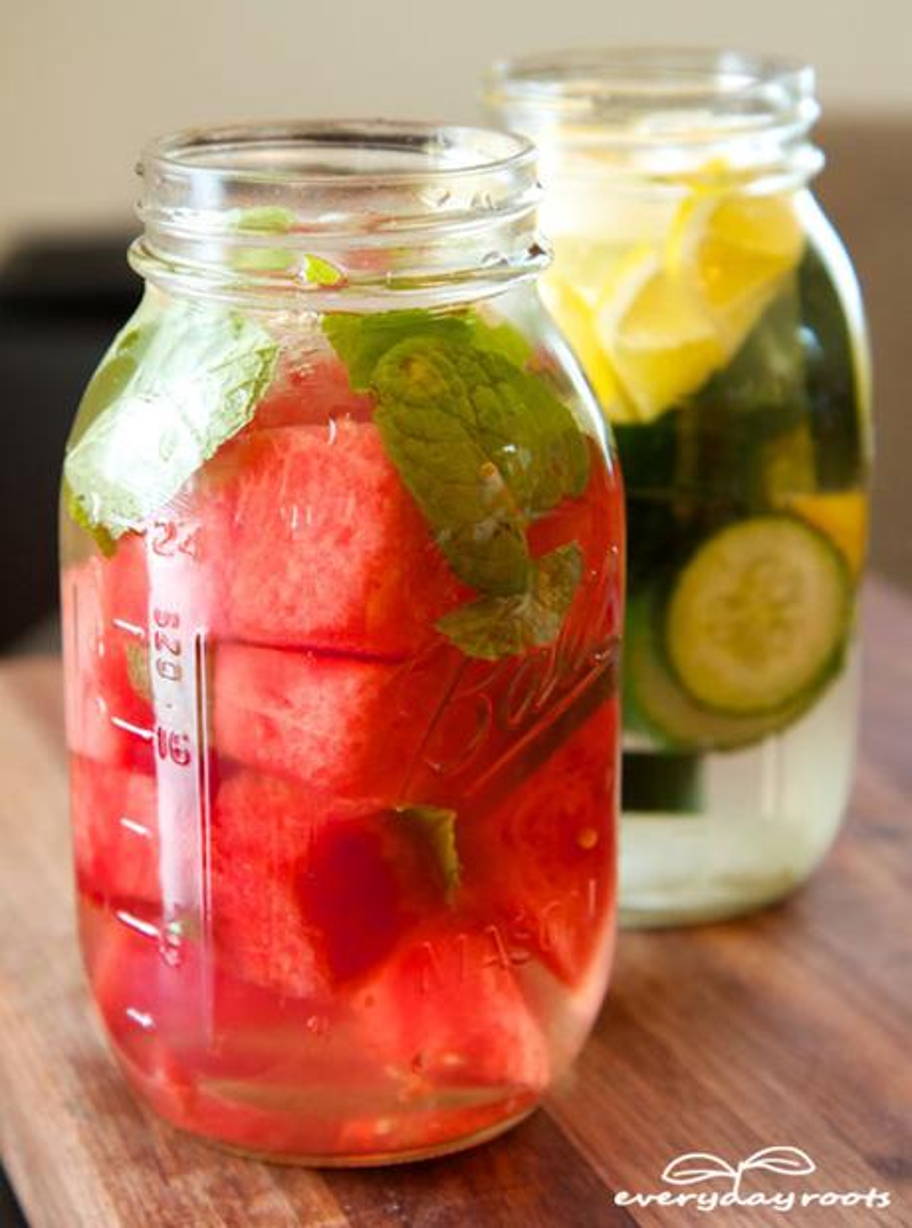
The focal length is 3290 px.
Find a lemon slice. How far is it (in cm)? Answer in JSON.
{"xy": [655, 334], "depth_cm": 63.1}
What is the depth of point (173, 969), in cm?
57.3
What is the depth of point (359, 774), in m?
0.550
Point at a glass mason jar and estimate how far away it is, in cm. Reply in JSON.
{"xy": [340, 647], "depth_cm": 54.7}
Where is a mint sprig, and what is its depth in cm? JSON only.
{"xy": [474, 463], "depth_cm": 54.8}
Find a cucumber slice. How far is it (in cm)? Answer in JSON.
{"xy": [758, 615], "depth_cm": 65.1}
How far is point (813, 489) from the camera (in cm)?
64.9
